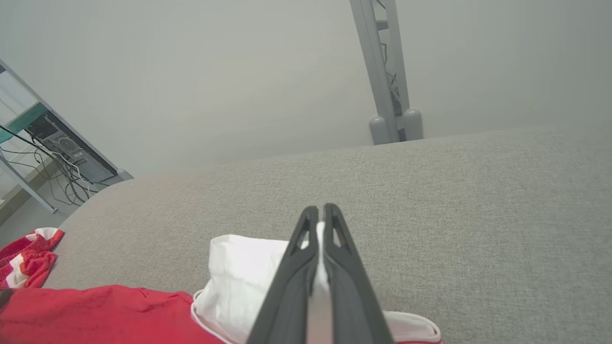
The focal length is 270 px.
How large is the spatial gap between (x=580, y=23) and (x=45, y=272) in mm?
925

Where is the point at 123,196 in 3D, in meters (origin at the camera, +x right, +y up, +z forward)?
(-0.351, -0.047, 0.536)

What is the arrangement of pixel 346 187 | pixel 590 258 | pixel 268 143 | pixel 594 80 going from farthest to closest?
pixel 268 143
pixel 594 80
pixel 346 187
pixel 590 258

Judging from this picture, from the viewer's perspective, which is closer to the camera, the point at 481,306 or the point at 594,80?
the point at 481,306

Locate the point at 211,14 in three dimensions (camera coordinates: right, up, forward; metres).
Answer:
(-0.188, 0.317, 0.542)

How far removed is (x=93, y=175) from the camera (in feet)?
4.38

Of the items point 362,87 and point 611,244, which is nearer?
point 611,244

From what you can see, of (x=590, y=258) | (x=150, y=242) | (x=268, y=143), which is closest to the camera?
(x=590, y=258)

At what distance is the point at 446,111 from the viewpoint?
0.58 meters

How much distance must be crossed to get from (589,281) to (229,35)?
0.64m

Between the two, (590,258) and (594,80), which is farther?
(594,80)

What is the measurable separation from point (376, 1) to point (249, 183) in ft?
1.27

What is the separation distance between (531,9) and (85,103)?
1079 mm

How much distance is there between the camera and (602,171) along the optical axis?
219mm

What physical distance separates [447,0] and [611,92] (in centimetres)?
34.4

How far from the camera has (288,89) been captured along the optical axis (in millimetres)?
624

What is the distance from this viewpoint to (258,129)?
0.73m

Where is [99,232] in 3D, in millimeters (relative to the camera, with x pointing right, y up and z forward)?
(-342, -100, 458)

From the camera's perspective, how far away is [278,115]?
0.68 metres

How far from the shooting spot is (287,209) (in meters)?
0.32

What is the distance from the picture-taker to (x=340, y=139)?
2.267 feet

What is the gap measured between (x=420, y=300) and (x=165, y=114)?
0.78 metres

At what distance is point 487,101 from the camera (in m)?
0.53
